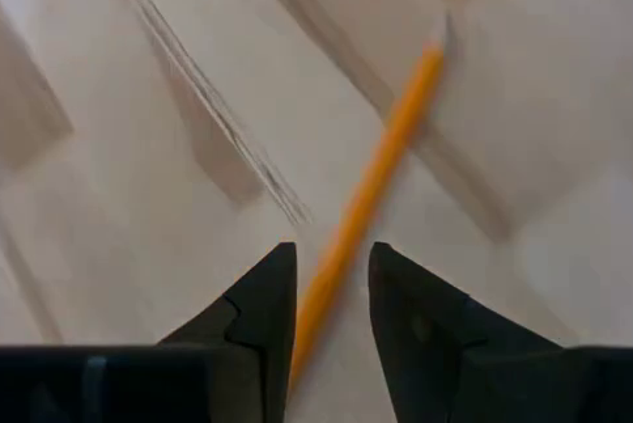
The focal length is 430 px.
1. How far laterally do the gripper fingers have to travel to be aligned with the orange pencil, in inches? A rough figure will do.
right: 1 in
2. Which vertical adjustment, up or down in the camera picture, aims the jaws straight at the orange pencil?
up
